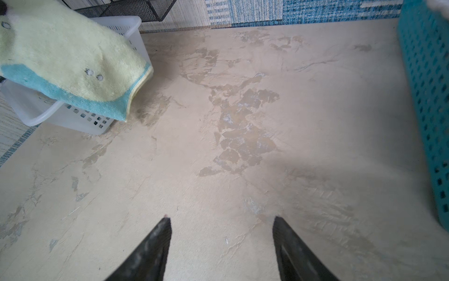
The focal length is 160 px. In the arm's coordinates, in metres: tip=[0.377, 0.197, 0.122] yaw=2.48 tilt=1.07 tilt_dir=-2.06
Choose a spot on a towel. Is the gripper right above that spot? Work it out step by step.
Towel: pixel (64, 56)
Going straight down, the gripper lands at: (248, 238)
Gap right in the picture ≈ -0.238 m
Gap up in the picture ≈ 0.221 m
Picture right, in the arm's axes = (cos(yaw), sin(yaw)) = (cos(2.48), sin(2.48)) = (-0.789, 0.614)
Picture up, in the arm's axes = (-sin(yaw), cos(yaw)) = (-0.614, -0.789)
Move = gap right × picture right + gap up × picture up = -0.238 × (-0.789, 0.614) + 0.221 × (-0.614, -0.789) = (0.052, -0.321) m
Target = tip + move = (0.377, 0.197) + (0.052, -0.321) = (0.429, -0.124) m
Distance to move = √(0.052² + (-0.321)²) = 0.325 m
Lined up (within 0.02 m)? 0.325 ≥ 0.02, so no
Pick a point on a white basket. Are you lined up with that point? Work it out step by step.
White basket: pixel (35, 108)
Going straight down, the gripper lands at: (248, 238)
Gap right in the picture ≈ -0.385 m
Gap up in the picture ≈ 0.206 m
Picture right, in the arm's axes = (cos(yaw), sin(yaw)) = (cos(2.48), sin(2.48)) = (-0.789, 0.614)
Picture up, in the arm's axes = (-sin(yaw), cos(yaw)) = (-0.614, -0.789)
Move = gap right × picture right + gap up × picture up = -0.385 × (-0.789, 0.614) + 0.206 × (-0.614, -0.789) = (0.177, -0.399) m
Target = tip + move = (0.377, 0.197) + (0.177, -0.399) = (0.554, -0.202) m
Distance to move = √(0.177² + (-0.399)²) = 0.436 m
Lined up (within 0.02 m)? 0.436 ≥ 0.02, so no
